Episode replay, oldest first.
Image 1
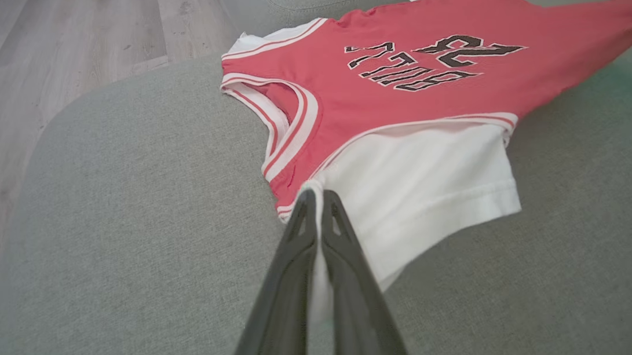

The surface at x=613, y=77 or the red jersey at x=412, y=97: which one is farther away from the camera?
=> the surface at x=613, y=77
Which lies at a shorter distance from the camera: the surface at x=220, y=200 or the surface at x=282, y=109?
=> the surface at x=220, y=200
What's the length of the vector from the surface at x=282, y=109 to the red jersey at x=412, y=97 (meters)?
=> 0.125 metres
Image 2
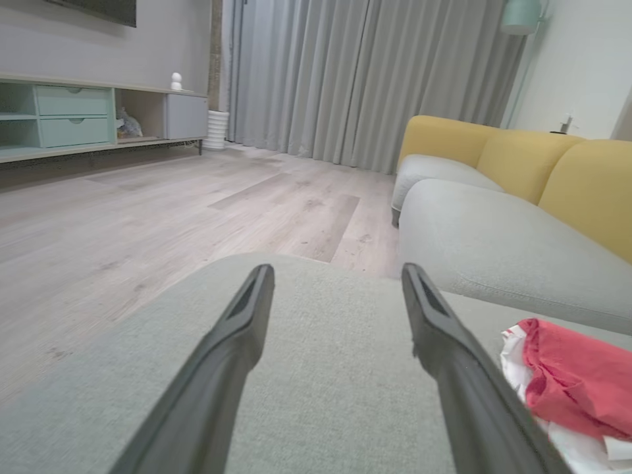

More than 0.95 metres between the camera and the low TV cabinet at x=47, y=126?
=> yes
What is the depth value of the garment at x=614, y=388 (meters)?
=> 0.219 metres
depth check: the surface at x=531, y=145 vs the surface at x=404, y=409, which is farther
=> the surface at x=531, y=145
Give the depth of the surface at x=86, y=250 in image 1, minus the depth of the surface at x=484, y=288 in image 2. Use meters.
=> -0.338 metres
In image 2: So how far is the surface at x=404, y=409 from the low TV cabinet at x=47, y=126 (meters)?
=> 1.996 metres
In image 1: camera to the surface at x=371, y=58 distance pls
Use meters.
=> 0.317 metres
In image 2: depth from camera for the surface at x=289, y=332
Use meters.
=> 0.307 metres
